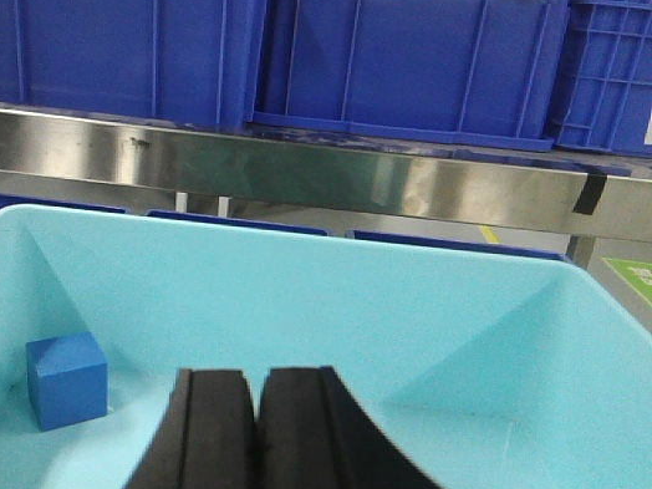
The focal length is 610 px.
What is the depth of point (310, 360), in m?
0.365
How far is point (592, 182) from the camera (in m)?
0.543
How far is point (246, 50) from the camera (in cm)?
61.8
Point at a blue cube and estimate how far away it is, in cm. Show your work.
Pixel: (69, 381)
Edges: (59, 336), (76, 423)
Size in the image = sqrt((76 - 59)**2 + (423 - 336)**2) = 89 px
True size ~ 4.7 cm
Distance = focal length * true size / size in the image = 610 * 4.7 / 89 = 32.2 cm
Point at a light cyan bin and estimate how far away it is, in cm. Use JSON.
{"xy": [453, 325], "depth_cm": 35.4}
